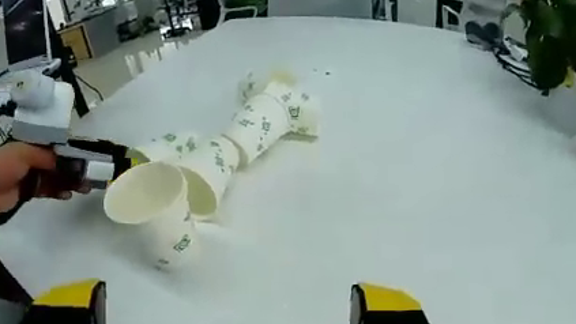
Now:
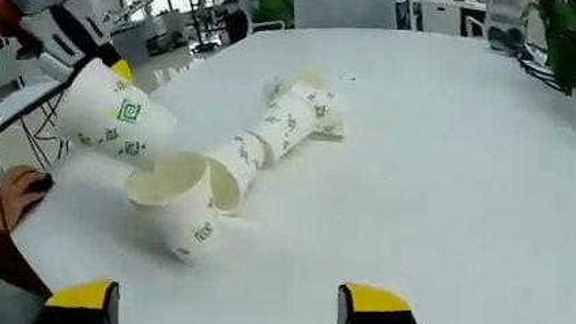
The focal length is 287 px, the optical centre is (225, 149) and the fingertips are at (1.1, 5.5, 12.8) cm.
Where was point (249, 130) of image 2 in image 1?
[224, 133]
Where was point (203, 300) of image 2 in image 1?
[185, 307]
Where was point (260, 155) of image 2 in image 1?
[235, 159]
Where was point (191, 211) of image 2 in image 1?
[168, 225]
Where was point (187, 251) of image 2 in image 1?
[166, 261]
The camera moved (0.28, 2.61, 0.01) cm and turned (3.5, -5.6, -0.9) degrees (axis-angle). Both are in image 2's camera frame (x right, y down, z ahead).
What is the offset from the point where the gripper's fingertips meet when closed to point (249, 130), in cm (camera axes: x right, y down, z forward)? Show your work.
Same point in image 1: (224, 133)
Lens distortion: small
Without the rotation = (224, 133) rotated by (-3.5, 5.6, 0.9) degrees = (252, 151)
Parallax in y = 151 - 130 = 21 px
Pixels from centre = 151 - 149 = 2 px
Depth = (focal length * move down - pixels from centre * move ahead) / parallax = (287 * 2.61 - 2 * 0.01) / 21 = (749.07 - 0.02) / 21 = 749.05 / 21 = 35.7 cm
Right of the camera = (x - centre x) * depth / focal length = (249 - 225) * 35.7 / 287 = 3.0 cm
Down from the camera = (y - centre y) * depth / focal length = (130 - 149) * 35.7 / 287 = -2.4 cm
From the fingertips = (right, down, depth) - fingertips = (3.0, -2.4, 35.7) - (1.1, 5.5, 12.8) = (1.9, -7.9, 22.9) cm
Is that point where the fingertips would close? no
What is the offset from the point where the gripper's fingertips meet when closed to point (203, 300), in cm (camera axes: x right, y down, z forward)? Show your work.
Same point in image 1: (185, 307)
Lens distortion: too large to triangulate
Depth ≈ 22.6 cm
Right of the camera ≈ -2.0 cm
Down from the camera ≈ 13.2 cm
From the fingertips = (right, down, depth) - fingertips = (-2.0, 13.2, 22.6) - (1.1, 5.5, 12.8) = (-3.1, 7.7, 9.8) cm
Is that point where the fingertips would close? no
